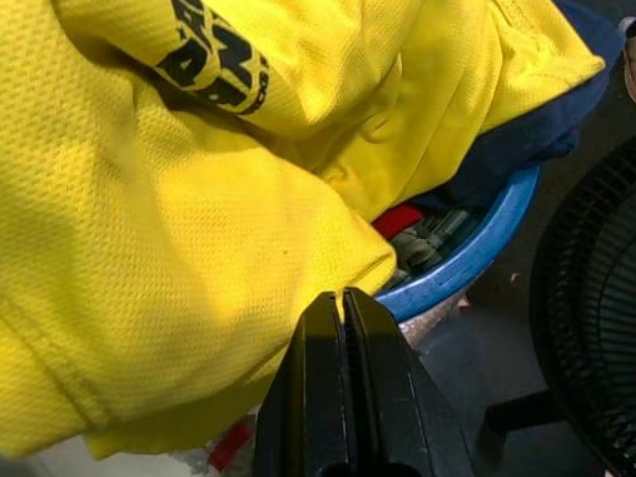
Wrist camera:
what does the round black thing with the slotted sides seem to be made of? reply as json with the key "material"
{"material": "plastic"}
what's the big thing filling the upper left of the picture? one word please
shirt
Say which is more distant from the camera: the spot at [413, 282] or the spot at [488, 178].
The spot at [488, 178]
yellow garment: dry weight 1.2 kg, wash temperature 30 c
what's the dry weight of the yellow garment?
1.2 kg
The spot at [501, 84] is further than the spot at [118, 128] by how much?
138 mm
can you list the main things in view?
yellow shirt, blue tub, other clothes, black basket, gripper fingers
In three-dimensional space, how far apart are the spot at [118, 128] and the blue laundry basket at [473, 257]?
166 mm
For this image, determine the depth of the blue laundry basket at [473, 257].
218 mm
